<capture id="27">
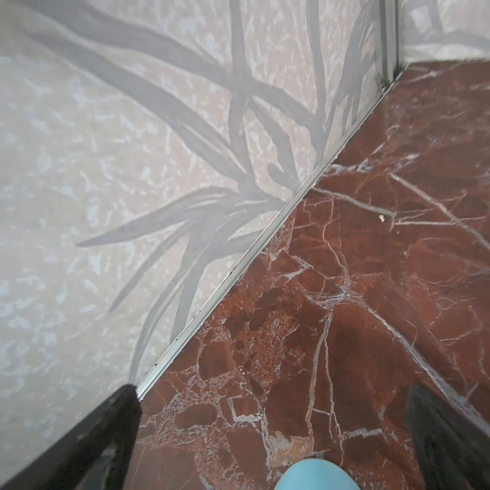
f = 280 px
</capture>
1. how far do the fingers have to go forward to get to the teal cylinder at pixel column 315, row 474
Around 33 millimeters
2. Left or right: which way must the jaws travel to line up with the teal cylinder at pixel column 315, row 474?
Right
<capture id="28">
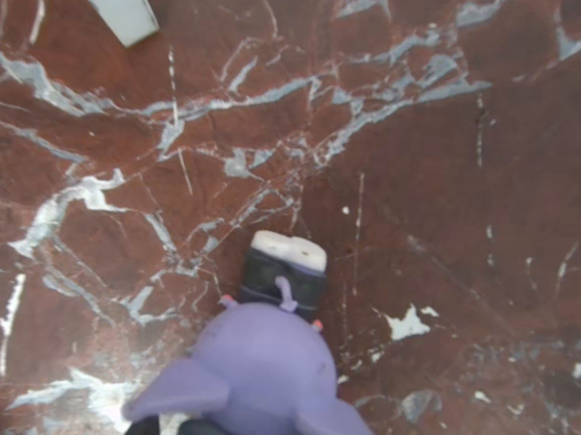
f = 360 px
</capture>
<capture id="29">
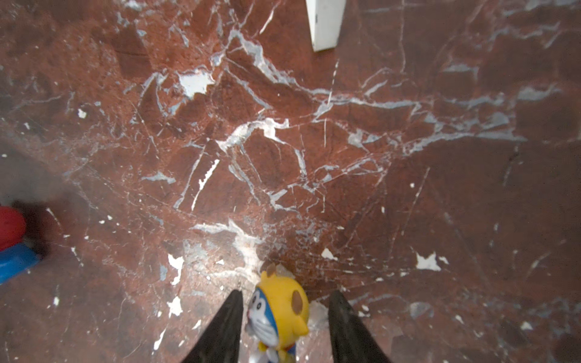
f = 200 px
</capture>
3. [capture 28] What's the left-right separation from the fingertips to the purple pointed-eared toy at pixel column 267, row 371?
7 millimeters right
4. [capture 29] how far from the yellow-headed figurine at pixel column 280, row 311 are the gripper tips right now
Around 11 millimeters
